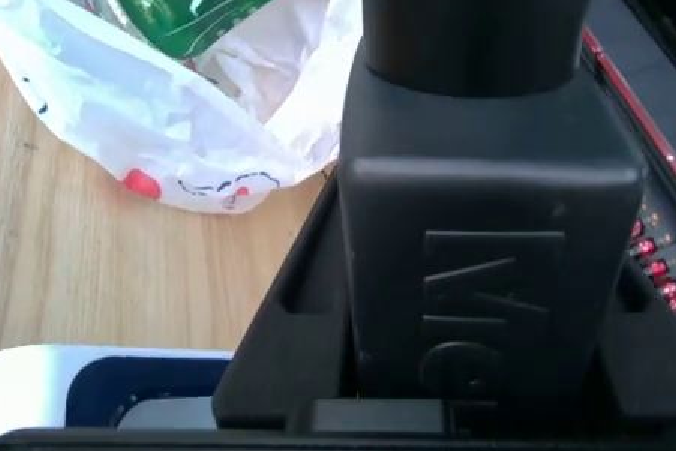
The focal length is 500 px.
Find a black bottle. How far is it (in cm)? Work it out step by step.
Position in the image: (492, 168)
Opposite edges: (340, 165), (642, 165)
Size in pixels = 642 - 340 = 302 px
Physical size ~ 3.4 cm
Distance from the camera = focal length * physical size / size in pixels = 500 * 3.4 / 302 = 5.6 cm
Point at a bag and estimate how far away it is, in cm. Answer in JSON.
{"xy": [212, 131], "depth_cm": 25.4}
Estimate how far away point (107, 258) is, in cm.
21.8
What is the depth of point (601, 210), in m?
0.06
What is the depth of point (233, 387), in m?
0.07
